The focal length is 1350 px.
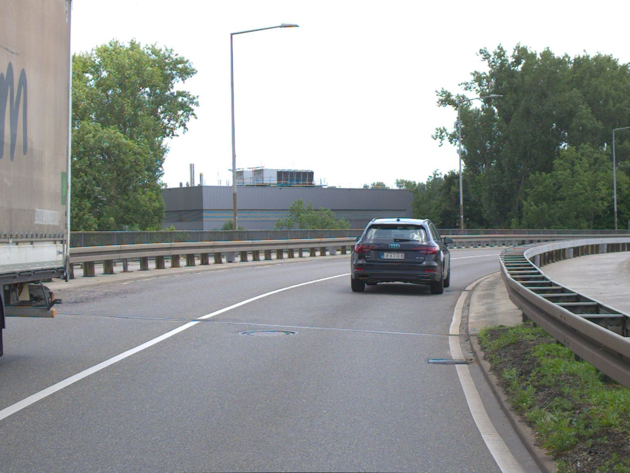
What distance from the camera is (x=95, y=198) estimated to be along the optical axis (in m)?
14.7

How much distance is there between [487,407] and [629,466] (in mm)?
3518

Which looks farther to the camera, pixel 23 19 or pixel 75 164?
pixel 75 164

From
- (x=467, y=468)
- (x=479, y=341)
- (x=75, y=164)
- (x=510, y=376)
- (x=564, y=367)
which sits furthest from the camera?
(x=479, y=341)

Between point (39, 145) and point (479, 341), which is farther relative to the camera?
point (479, 341)

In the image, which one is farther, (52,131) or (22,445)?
(52,131)

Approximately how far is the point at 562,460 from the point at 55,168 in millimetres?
6484

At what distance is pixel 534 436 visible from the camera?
9.43 metres

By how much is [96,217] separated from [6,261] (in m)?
3.56

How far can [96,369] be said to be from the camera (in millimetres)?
13780

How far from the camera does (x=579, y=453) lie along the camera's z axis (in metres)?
8.14

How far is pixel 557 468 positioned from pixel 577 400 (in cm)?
180

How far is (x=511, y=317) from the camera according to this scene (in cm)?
1854

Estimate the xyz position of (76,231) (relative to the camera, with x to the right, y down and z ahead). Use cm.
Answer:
(-246, -5, 1387)

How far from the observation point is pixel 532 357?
12.8 metres

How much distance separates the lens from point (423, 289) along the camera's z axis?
2658cm

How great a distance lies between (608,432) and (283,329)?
403 inches

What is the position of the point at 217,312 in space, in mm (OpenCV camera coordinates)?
(-1499, 1164, 20852)

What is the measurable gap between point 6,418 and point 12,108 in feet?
8.91

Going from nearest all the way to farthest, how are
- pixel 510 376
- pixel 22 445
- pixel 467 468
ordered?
pixel 467 468 < pixel 22 445 < pixel 510 376

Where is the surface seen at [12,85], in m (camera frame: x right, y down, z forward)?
(-2.58, -1.28, 11.48)

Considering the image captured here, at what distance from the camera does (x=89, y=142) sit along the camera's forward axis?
47.6 feet

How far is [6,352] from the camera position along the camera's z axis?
38.4ft
